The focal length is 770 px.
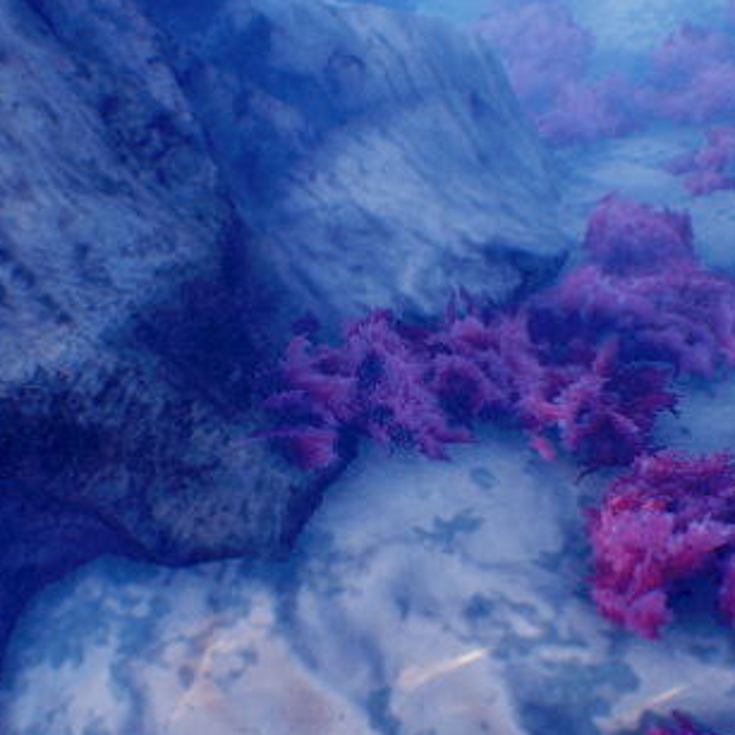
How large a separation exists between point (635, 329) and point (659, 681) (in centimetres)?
306

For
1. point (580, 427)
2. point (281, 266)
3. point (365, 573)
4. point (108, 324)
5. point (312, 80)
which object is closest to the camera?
point (108, 324)

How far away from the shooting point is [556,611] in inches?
165

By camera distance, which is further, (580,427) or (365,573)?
(580,427)

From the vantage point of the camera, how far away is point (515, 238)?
7.10 meters

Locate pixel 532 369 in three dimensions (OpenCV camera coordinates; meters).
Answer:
(1.17, 0.03, 5.43)

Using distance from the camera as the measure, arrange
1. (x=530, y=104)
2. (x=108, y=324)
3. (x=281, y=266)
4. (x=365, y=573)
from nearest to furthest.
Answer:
(x=108, y=324)
(x=365, y=573)
(x=281, y=266)
(x=530, y=104)

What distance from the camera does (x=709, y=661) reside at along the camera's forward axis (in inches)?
149

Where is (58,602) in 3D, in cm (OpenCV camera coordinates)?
(-206, 158, 501)

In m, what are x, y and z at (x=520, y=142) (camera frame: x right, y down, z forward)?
(1.77, -2.56, 9.04)

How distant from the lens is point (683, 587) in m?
4.01

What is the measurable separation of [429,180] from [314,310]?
228cm

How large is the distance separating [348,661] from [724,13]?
11541 millimetres

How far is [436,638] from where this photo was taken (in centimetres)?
423

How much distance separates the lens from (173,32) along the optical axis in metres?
6.60

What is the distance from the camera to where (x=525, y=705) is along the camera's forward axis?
3833 millimetres

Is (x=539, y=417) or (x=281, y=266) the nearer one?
(x=539, y=417)

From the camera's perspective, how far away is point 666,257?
6336mm

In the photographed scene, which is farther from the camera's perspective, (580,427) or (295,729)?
(580,427)

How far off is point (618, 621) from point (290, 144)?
529 centimetres

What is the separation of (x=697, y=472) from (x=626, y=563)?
0.79 metres

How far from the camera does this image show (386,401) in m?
5.21

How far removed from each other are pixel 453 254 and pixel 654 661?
386 cm
